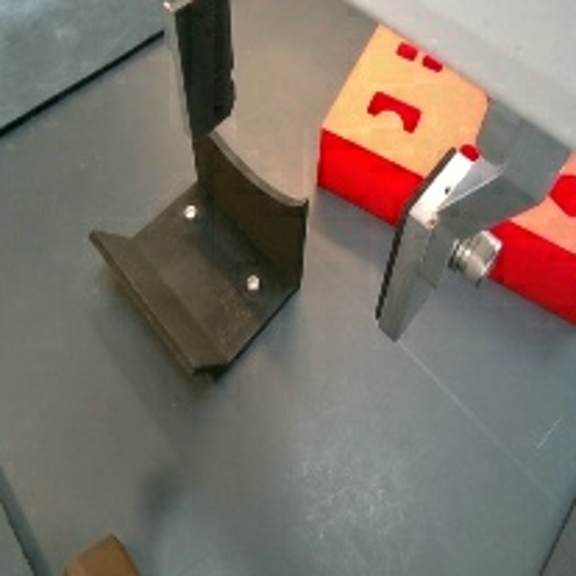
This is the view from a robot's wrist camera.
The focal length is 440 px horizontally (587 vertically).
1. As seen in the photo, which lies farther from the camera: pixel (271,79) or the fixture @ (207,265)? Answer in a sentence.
Between the fixture @ (207,265) and pixel (271,79), the one that lies farther from the camera is pixel (271,79).
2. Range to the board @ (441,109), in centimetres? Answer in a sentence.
In camera coordinates, the board @ (441,109) has a depth of 36.7 centimetres.
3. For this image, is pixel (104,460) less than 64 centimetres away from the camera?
Yes
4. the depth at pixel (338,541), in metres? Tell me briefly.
Measured from the camera, pixel (338,541) is 0.266 metres away.
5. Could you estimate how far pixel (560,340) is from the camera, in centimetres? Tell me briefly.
Along the camera's viewing axis, pixel (560,340) is 33.4 centimetres out.
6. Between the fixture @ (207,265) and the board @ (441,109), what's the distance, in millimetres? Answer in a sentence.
A string stretched from the fixture @ (207,265) to the board @ (441,109) would measure 218 millimetres.
